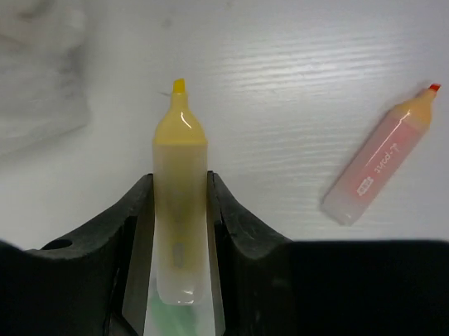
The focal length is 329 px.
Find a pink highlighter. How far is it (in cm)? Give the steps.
Pixel: (380, 164)
Edges: (331, 218), (435, 85)
Size in pixels = √((435 - 331)² + (218 - 85)²) = 169 px
Actual size ≈ 10.9 cm
Distance = focal length · actual size / size in pixels = 329 · 10.9 / 169 = 21.2 cm
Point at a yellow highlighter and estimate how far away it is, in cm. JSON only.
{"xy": [178, 162], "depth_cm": 14.1}
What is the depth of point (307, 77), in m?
0.229
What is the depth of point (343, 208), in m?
0.218
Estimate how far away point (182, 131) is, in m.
0.140
